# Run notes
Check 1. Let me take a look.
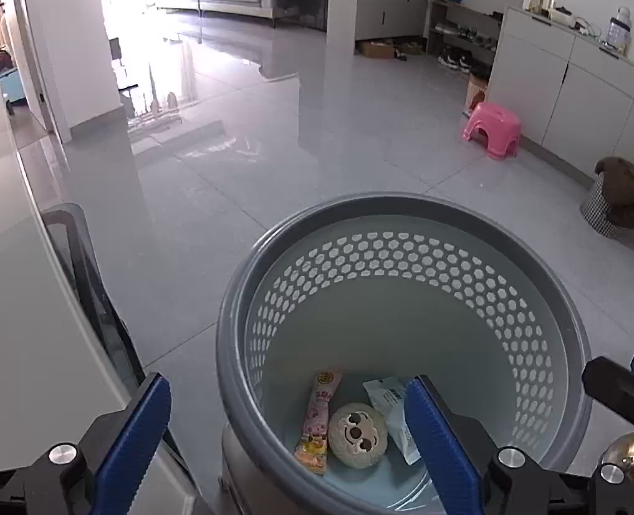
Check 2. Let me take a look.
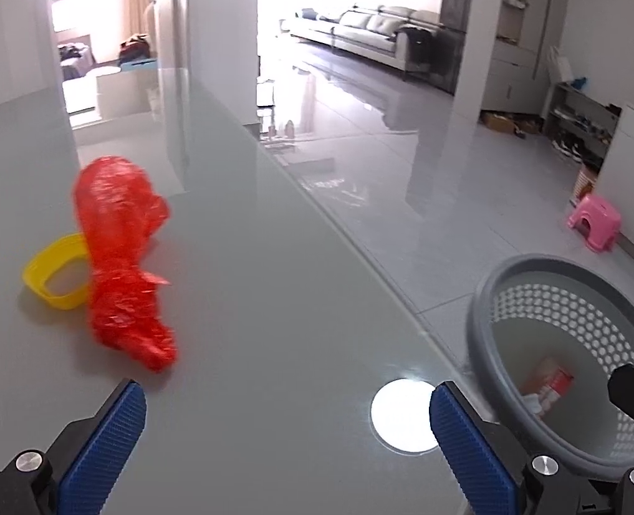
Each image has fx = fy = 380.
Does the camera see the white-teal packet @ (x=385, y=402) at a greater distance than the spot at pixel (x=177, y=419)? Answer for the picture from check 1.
No.

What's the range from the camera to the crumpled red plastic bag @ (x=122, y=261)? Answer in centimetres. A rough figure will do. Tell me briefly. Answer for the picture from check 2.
22 cm or so.

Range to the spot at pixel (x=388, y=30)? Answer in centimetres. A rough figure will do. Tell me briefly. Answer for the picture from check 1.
It's 321 cm away.

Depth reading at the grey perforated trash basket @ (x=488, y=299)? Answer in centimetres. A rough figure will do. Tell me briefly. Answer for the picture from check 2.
About 33 cm.

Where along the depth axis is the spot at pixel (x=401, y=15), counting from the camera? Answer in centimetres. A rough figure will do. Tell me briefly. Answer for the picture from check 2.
440 cm from the camera.

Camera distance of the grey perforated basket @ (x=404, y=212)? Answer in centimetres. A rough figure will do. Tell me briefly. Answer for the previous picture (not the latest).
It's 32 cm away.

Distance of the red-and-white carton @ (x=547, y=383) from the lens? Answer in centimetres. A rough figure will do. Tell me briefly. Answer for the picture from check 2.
41 cm from the camera.

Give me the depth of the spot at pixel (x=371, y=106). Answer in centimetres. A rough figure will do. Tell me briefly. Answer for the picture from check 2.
317 cm or so.

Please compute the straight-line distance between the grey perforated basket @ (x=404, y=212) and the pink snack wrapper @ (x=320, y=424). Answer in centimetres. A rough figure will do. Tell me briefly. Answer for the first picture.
The distance is about 25 cm.

